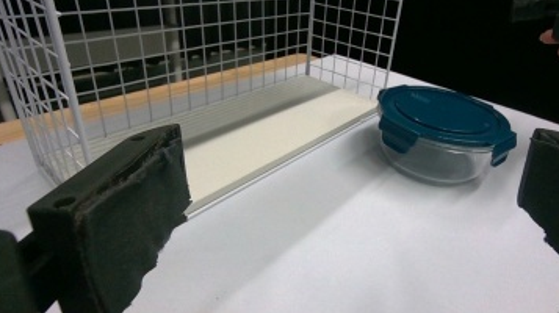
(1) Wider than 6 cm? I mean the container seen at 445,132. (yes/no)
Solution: yes
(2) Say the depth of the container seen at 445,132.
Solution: 350 mm
